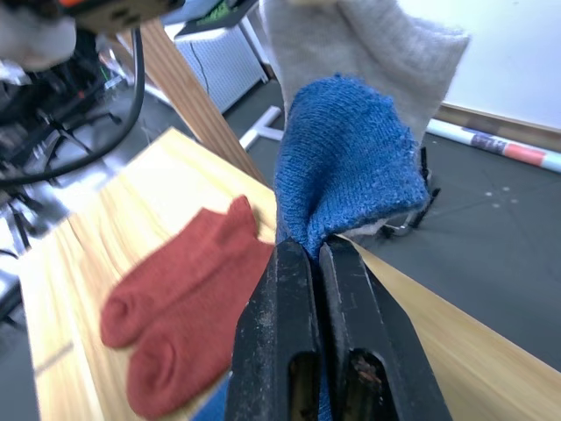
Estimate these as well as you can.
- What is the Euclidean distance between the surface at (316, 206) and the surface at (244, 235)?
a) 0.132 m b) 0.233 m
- b) 0.233 m
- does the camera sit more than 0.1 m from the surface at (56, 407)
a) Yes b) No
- a) Yes
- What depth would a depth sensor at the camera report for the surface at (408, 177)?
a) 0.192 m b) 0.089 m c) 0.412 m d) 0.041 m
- b) 0.089 m
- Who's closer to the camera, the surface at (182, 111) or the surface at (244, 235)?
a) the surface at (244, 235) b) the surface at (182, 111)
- a) the surface at (244, 235)
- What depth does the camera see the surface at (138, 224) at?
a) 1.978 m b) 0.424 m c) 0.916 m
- b) 0.424 m
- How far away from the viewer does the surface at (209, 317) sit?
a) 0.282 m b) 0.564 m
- a) 0.282 m
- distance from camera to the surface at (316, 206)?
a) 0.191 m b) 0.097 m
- b) 0.097 m
